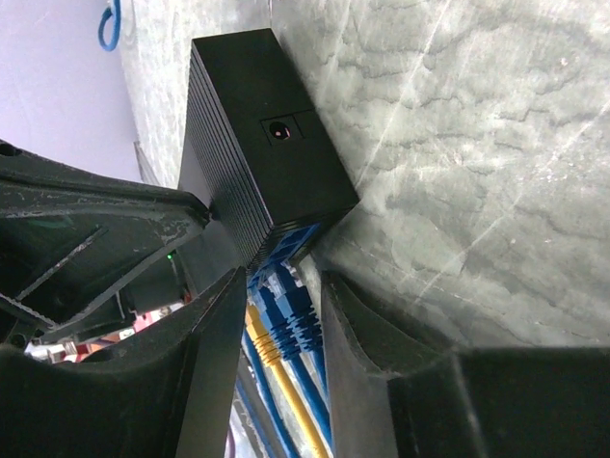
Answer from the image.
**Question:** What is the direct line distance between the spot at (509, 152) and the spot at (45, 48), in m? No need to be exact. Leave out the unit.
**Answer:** 0.64

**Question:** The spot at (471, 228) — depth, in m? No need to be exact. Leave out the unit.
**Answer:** 0.09

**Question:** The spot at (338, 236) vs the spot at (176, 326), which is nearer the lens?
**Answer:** spot at (176, 326)

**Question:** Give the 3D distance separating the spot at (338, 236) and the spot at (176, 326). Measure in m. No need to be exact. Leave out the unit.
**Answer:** 0.07

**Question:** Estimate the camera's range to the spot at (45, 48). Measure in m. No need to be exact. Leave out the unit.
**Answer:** 0.54

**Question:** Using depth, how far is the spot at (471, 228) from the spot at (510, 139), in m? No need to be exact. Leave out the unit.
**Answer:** 0.02

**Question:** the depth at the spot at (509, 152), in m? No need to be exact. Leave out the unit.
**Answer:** 0.07

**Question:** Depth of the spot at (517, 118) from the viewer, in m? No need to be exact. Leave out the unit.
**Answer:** 0.07

